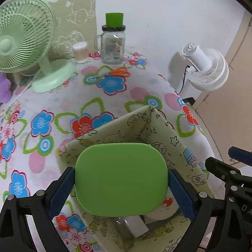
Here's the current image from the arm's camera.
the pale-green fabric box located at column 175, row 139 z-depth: 15 cm.
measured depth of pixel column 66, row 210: 17 cm.
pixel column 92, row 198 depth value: 9 cm.
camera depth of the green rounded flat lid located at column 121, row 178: 10 cm.
